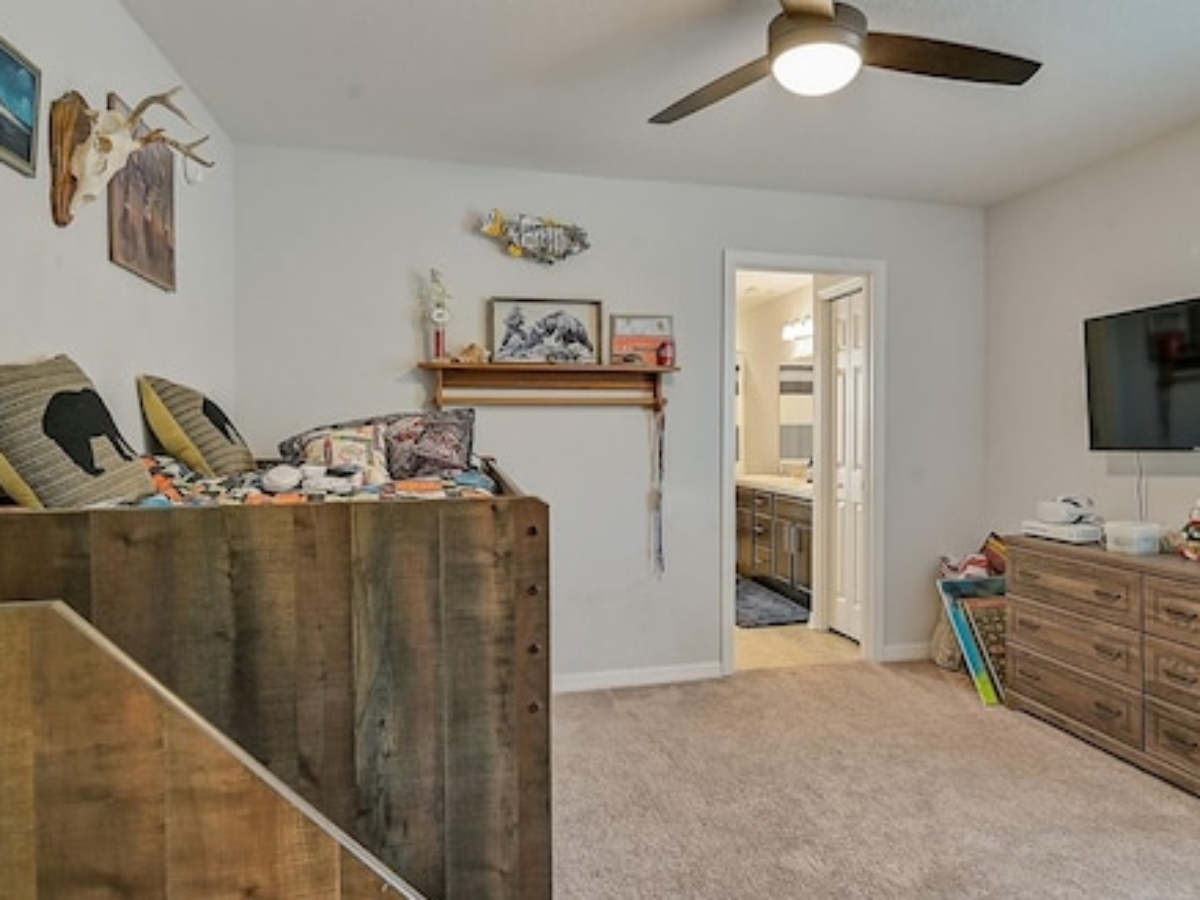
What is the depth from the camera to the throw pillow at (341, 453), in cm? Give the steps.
Edges: (280, 454), (387, 454)
Actual size across the view ≈ 35.7 cm
Apparent size = 387 - 280 = 107 px
Focal length ≈ 800 px
Distance = focal length * actual size / apparent size = 800 * 35.7 / 107 = 266.9 cm
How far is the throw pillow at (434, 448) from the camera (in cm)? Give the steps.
Edges: (384, 443), (474, 443)
Actual size across the view ≈ 32.5 cm
Apparent size = 474 - 384 = 90 px
Distance = focal length * actual size / apparent size = 800 * 32.5 / 90 = 288.9 cm
